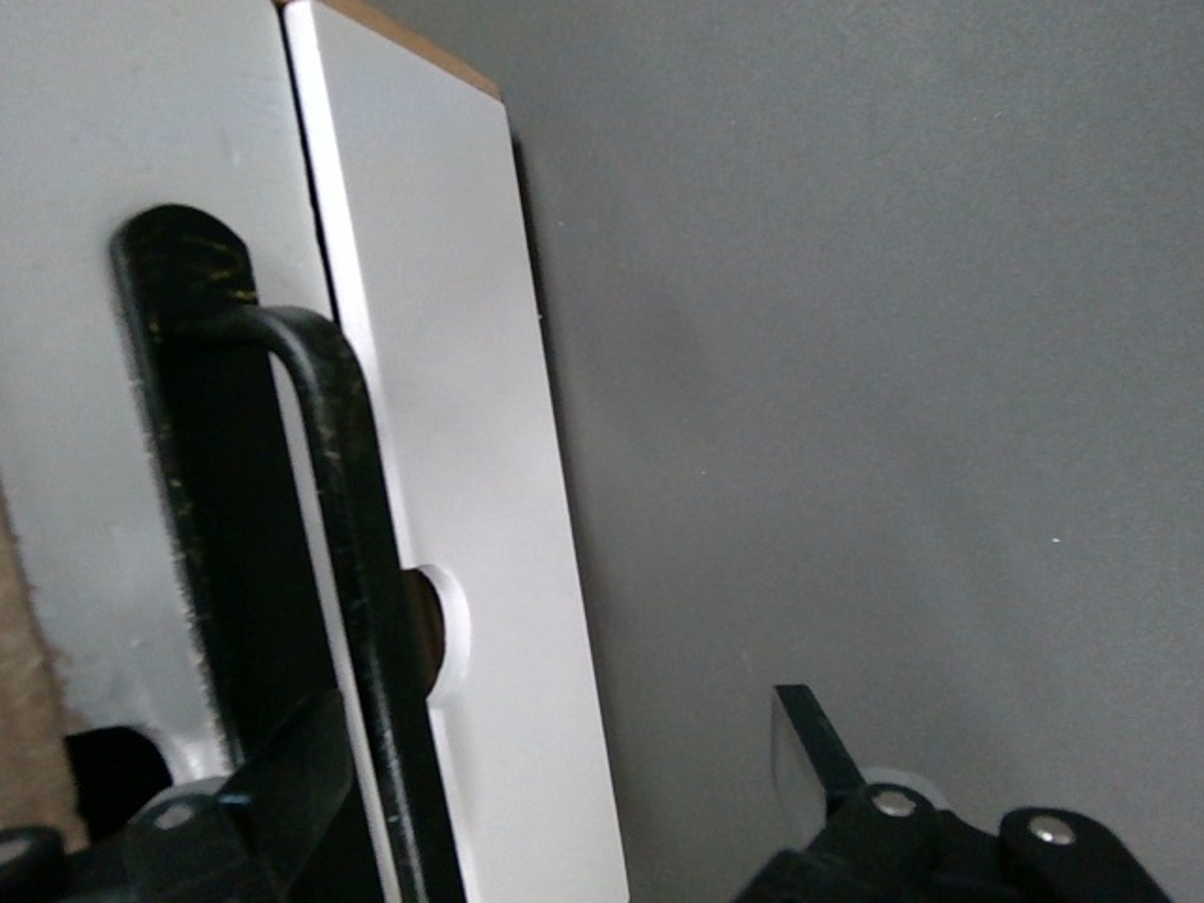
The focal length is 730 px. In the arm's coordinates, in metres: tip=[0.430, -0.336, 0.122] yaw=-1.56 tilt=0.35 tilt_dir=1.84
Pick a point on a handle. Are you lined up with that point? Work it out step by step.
Handle: at (348, 565)
Where the gripper would land: (693, 561)
Error right in the picture: about -0.028 m
Error up in the picture: about 0.048 m
Picture right, in the arm's axes = (cos(yaw), sin(yaw)) = (cos(-1.56), sin(-1.56)) = (0.011, -1.000)
Picture up, in the arm's axes = (-sin(yaw), cos(yaw)) = (1.000, 0.011)
Move = error right * picture right + error up * picture up = -0.028 * (0.011, -1.000) + 0.048 * (1.000, 0.011) = (0.048, 0.029) m
Goal = tip + move = (0.430, -0.336) + (0.048, 0.029) = (0.478, -0.307) m
Distance to move = sqrt(0.048^2 + 0.029^2) = 0.056 m
Lined up (within 0.02 m)? 0.056 >= 0.02, so no
